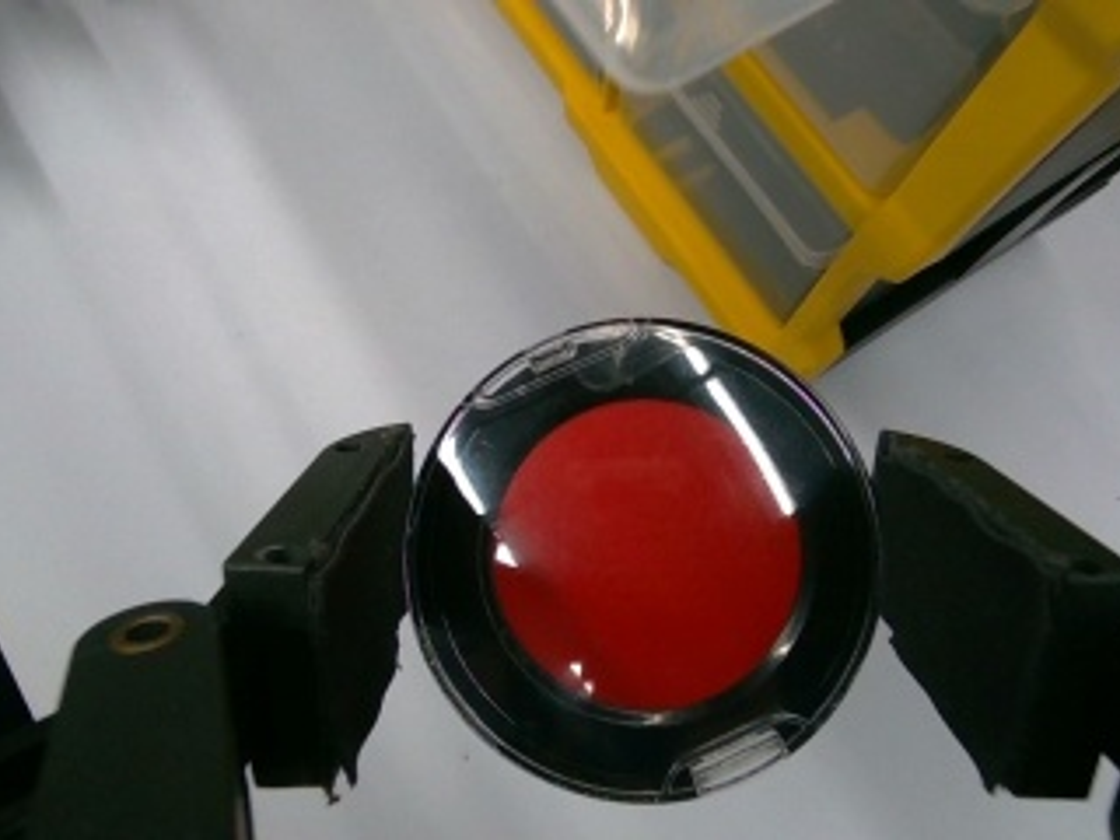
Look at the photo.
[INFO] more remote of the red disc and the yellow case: the yellow case
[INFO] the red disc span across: 3.3 centimeters
